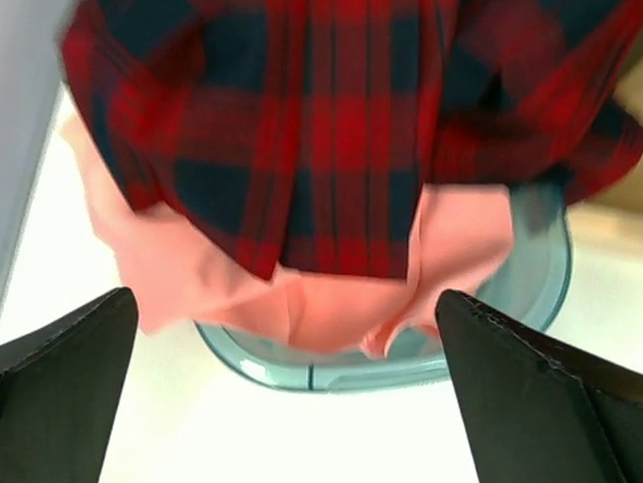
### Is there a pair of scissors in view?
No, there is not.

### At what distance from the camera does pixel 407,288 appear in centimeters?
36.8cm

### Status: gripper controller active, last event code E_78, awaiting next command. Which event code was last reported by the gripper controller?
E_78

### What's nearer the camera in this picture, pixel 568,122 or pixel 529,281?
Pixel 568,122

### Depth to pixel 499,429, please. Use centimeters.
11.2cm

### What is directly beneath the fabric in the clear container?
A white surface, under the container

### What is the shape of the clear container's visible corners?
The visible corners of the clear container are rounded.

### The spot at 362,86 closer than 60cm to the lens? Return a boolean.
True

